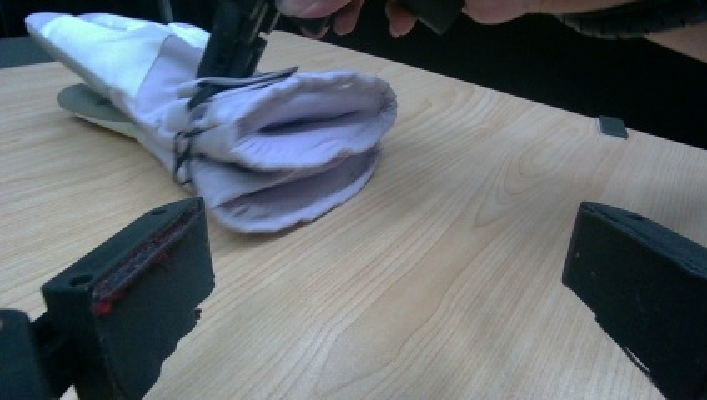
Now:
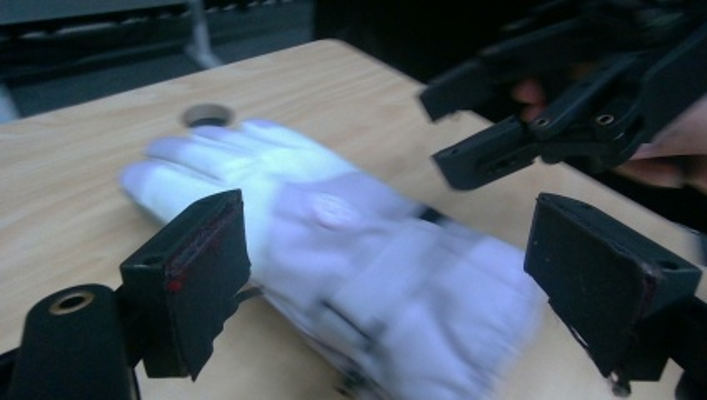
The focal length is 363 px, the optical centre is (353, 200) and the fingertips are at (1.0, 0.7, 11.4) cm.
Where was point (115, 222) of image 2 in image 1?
[39, 121]
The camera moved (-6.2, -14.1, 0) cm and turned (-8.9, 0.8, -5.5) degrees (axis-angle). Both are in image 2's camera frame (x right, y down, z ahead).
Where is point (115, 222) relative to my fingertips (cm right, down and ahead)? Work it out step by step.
In image 1: (39, 121)
Lens distortion: small
Without the rotation = (39, 121) rotated by (8.9, -0.8, 5.5) degrees = (25, 25)
Parallax in y = 25 - 222 = -197 px
Pixels from centre = 25 - 200 = -175 px
Depth = (focal length * move down - pixels from centre * move ahead) / parallax = (363 * (-14.1) - (-175) * 0) / (-197) = (-5118.3 - 0) / (-197) = -5118.3 / (-197) = 26.0 cm
Right of the camera ~ -17.2 cm
Down from the camera ~ 1.6 cm
From the fingertips = (right, down, depth) - fingertips = (-17.2, 1.6, 26.0) - (1.0, 0.7, 11.4) = (-18.2, 0.9, 14.6) cm
Is that point where the fingertips would close? no
